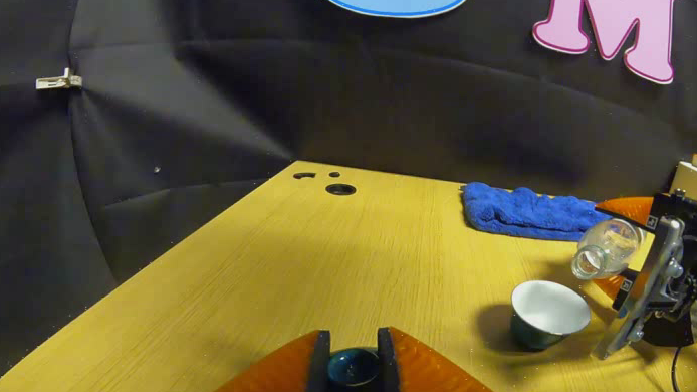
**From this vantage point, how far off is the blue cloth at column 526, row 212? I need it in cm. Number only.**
47.3

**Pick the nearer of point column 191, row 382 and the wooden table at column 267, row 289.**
point column 191, row 382

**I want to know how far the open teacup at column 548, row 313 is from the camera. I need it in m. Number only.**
0.237

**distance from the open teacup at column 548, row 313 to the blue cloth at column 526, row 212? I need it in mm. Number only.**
275

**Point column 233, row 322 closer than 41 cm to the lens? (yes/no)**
yes

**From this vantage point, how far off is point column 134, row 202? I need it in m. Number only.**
0.563

